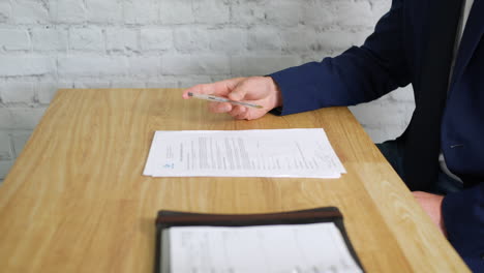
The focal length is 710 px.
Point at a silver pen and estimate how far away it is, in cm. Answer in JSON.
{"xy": [222, 99], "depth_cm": 123.2}
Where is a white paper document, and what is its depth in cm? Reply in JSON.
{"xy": [242, 153], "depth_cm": 114.5}
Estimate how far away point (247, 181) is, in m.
1.070
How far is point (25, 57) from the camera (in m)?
1.657
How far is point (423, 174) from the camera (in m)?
1.340
